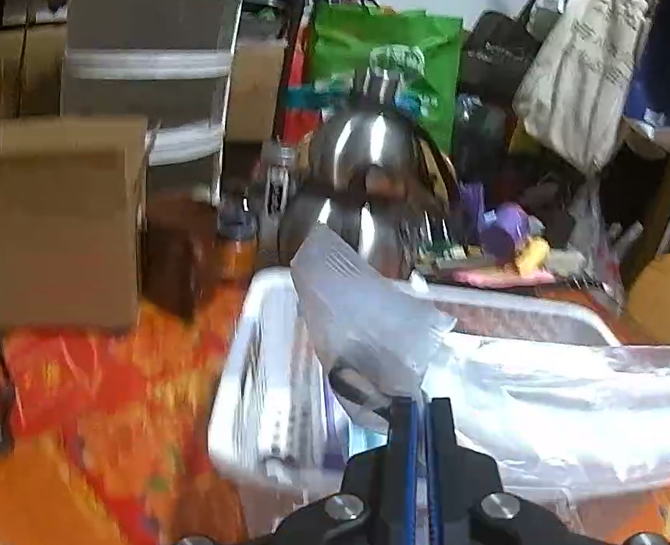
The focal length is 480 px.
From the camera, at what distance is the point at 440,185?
53.6 cm

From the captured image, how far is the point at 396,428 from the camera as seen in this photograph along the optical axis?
10.6 centimetres

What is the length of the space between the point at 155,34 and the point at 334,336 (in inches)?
19.27

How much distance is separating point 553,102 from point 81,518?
3.201 ft

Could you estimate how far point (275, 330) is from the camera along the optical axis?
0.393 m

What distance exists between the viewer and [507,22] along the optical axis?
1.256m

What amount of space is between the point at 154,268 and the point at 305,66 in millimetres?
810

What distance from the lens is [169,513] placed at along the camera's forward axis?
12.07 inches

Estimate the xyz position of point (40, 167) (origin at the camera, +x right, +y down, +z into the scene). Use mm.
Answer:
(-278, -96, 378)

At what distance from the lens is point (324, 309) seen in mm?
152

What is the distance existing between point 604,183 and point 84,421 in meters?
1.055

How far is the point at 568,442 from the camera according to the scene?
13.9 centimetres

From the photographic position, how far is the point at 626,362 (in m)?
0.171

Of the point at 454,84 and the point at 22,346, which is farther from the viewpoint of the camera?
the point at 454,84

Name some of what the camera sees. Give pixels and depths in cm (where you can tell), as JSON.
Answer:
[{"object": "white slatted basket", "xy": [266, 386]}, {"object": "purple toy", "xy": [508, 230], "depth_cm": 69.7}, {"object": "cardboard box", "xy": [48, 222], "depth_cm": 40.6}]

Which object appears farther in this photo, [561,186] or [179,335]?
[561,186]

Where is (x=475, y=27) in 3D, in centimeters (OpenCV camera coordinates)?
(41.9, -78.8, 134.5)

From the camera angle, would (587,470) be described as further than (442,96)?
No
